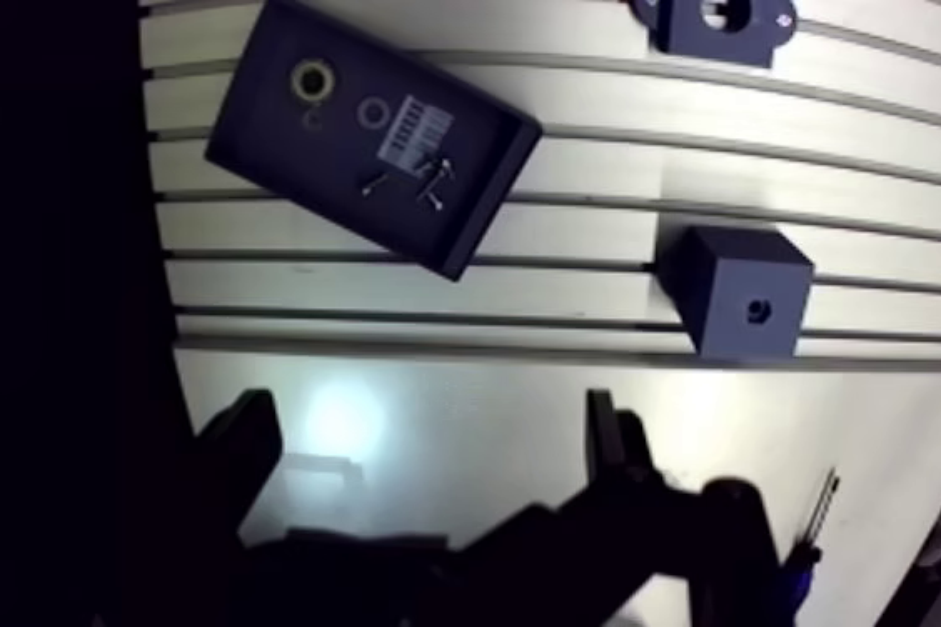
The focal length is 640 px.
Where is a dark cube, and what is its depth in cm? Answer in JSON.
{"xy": [733, 270], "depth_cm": 41.2}
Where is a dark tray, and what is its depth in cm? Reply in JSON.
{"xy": [306, 140], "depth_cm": 42.1}
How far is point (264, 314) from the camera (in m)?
0.493
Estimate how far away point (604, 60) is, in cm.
41.8
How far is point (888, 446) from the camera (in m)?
0.565
